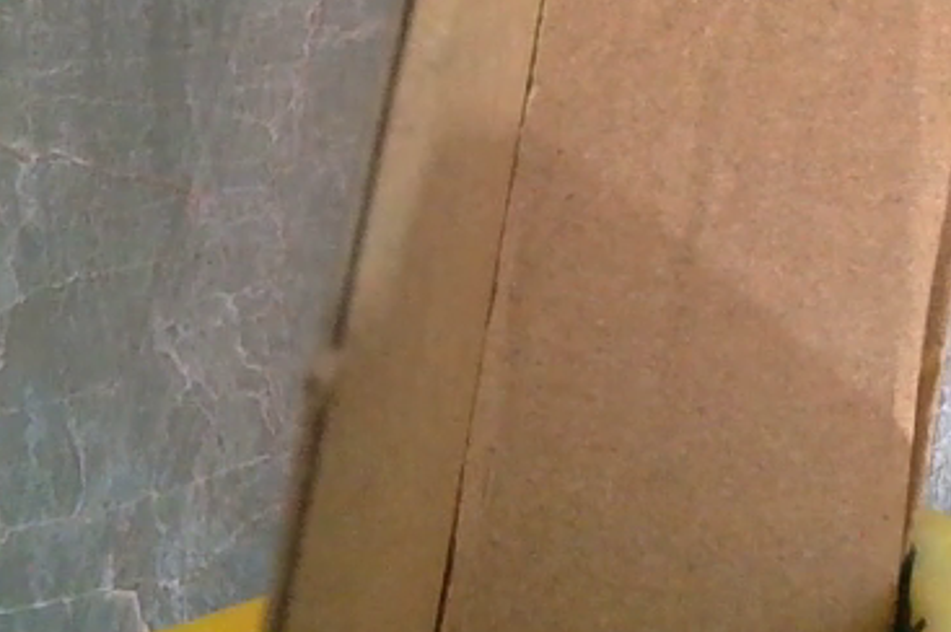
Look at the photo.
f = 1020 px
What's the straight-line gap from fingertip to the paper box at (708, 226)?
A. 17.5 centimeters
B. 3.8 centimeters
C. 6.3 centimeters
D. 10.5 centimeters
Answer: B
